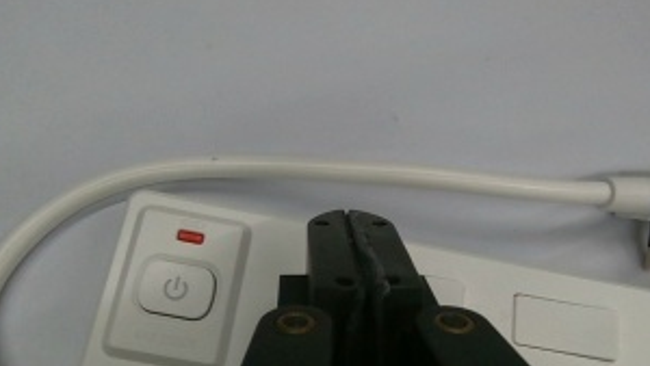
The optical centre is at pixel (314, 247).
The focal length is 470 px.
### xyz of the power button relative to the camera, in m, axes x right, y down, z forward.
-0.033, 0.009, 0.116

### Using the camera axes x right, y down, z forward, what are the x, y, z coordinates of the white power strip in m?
-0.028, 0.002, 0.119

